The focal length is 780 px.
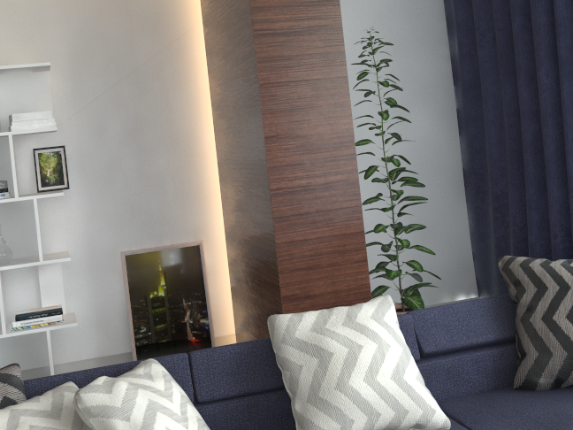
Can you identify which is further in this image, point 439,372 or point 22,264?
point 22,264

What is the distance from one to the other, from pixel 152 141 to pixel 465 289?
2244 millimetres

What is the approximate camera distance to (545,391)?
2.85m

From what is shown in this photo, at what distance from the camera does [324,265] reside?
380 cm

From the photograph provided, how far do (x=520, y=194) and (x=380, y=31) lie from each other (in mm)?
1318

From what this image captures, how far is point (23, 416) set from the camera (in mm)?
2251

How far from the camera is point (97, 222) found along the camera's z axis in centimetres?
459

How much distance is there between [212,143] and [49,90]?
1.02 metres

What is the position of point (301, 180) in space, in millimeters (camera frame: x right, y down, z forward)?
(73, -164, 3736)

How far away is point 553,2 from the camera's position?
4001mm

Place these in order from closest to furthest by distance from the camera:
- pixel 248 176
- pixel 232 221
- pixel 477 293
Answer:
pixel 248 176
pixel 232 221
pixel 477 293

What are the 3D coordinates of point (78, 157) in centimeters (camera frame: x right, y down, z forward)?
(-123, -34, 453)

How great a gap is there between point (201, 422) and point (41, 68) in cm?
254

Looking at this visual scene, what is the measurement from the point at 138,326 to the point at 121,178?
0.88m

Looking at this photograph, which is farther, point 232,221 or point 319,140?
point 232,221

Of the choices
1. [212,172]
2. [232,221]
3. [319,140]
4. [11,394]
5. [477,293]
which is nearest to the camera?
[11,394]

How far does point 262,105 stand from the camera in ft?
12.0

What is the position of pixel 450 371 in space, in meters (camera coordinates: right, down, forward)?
(0.58, 0.55, 2.90)

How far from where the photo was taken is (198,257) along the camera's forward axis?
188 inches

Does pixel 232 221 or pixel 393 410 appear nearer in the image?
pixel 393 410

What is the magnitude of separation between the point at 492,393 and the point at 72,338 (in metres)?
2.60

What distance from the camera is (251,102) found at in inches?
149

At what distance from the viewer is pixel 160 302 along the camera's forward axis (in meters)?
4.71
